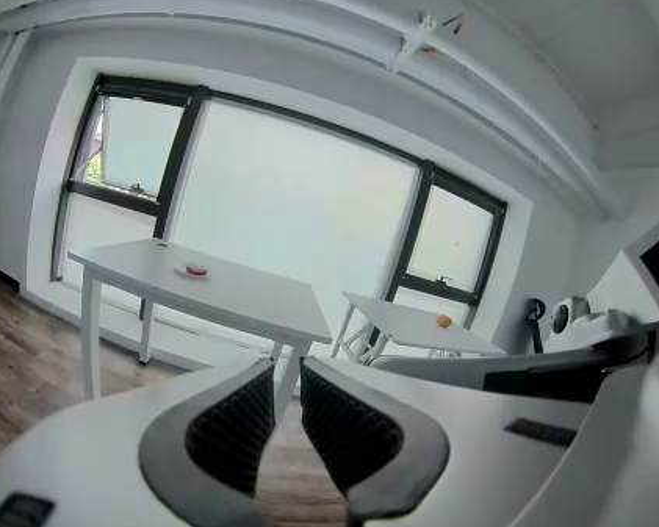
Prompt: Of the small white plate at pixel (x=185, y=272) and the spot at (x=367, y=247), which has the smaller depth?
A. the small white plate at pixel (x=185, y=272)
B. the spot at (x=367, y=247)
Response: A

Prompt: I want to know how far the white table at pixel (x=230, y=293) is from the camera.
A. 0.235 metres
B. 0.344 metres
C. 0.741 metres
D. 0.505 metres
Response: C

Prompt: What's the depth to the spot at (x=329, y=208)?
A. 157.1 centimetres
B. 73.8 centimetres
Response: A

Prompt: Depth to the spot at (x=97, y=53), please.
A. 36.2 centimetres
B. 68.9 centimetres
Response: B

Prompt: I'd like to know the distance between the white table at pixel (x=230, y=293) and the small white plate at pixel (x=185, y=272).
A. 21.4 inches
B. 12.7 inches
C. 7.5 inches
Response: C

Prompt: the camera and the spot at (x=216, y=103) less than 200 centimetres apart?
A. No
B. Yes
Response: B

